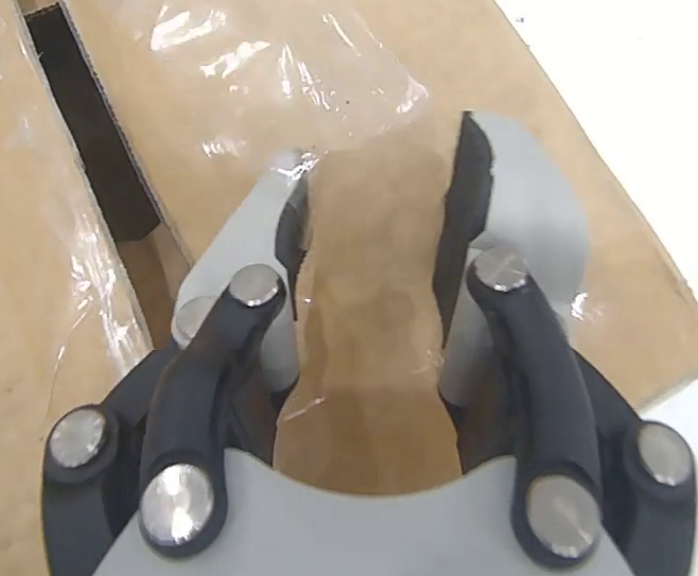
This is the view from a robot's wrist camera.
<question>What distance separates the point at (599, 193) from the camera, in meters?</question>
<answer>0.129</answer>
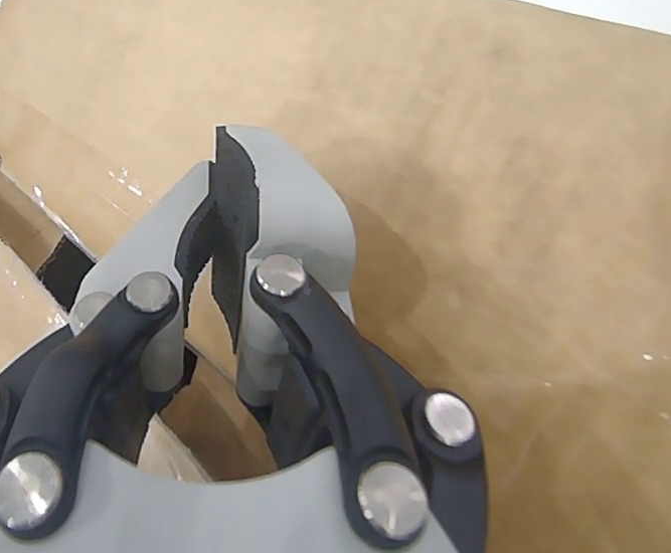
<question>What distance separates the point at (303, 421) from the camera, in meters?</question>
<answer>0.083</answer>
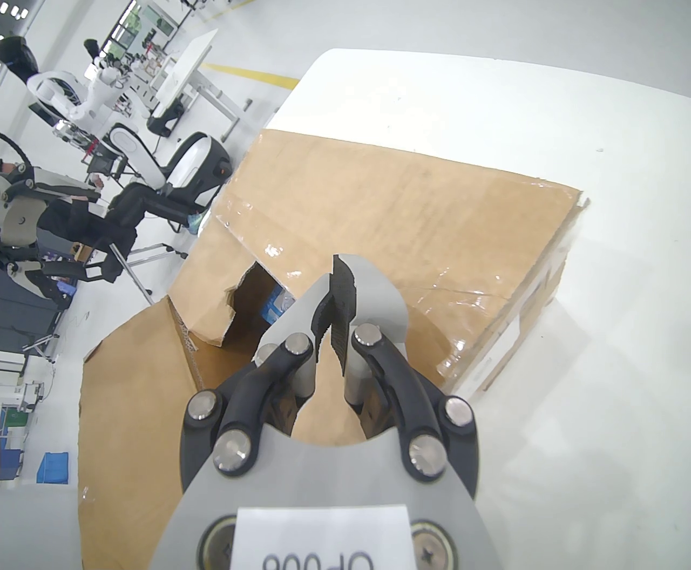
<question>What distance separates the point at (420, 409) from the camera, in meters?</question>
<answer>0.065</answer>
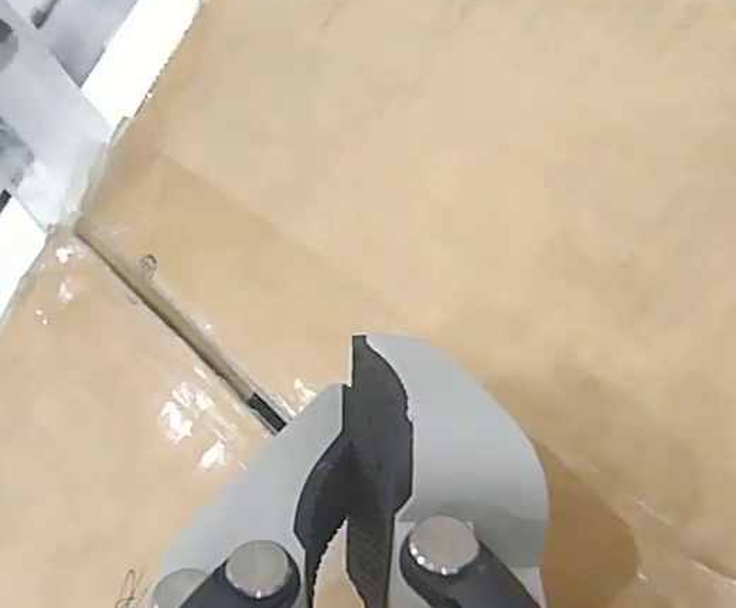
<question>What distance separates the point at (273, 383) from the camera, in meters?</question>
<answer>0.160</answer>
